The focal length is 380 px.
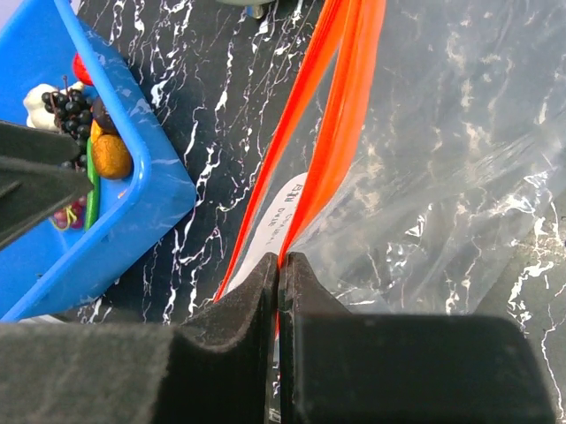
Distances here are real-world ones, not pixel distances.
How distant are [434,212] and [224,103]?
30.5 centimetres

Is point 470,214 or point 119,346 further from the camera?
point 470,214

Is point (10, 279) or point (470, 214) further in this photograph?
point (10, 279)

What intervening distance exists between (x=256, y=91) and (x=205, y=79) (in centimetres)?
9.0

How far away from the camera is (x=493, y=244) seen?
334mm

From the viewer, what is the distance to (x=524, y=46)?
0.351m

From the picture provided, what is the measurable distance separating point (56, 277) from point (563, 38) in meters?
0.554

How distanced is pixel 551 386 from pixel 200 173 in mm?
502

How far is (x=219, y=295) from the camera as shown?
1.517 ft

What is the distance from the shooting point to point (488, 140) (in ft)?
1.154

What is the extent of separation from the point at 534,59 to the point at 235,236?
1.179ft

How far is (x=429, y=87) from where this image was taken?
388 millimetres

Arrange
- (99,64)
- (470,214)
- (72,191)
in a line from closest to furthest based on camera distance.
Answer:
(72,191) → (470,214) → (99,64)

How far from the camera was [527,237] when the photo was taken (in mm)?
323

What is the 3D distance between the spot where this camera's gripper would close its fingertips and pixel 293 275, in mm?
36

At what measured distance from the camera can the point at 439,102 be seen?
0.380 m

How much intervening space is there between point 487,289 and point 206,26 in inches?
19.58

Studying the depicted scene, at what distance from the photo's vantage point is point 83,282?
47.9cm

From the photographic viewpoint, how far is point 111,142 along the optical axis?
0.539 metres

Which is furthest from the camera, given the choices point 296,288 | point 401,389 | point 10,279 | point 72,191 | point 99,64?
point 10,279

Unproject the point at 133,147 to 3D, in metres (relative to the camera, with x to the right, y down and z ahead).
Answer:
(-0.149, -0.064, 0.389)

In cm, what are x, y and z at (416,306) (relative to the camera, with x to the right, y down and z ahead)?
(12.6, 8.9, 35.6)

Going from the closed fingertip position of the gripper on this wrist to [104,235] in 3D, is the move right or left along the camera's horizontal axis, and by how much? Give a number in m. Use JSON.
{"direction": "left", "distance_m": 0.180}

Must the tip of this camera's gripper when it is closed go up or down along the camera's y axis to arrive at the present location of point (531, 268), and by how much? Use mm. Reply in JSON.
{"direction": "down", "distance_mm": 30}

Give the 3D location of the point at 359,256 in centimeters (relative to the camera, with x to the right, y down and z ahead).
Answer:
(7.9, 4.6, 39.0)

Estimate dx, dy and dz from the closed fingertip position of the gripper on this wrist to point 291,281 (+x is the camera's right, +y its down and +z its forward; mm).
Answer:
(3, 1, -42)
